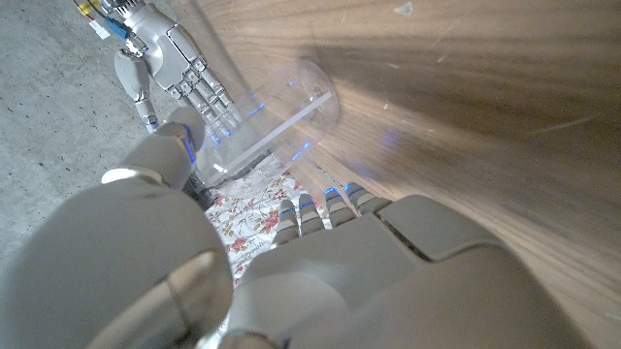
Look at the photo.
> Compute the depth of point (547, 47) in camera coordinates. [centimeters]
5.8 cm.
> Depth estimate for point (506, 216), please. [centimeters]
It's about 10.4 cm away.
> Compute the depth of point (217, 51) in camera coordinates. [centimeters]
Maybe 44.8 cm.
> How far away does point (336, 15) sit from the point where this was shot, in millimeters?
The camera is 115 mm from point (336, 15).
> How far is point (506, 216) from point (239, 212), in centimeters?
I get 76.8 cm.
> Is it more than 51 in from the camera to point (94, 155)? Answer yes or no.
No.
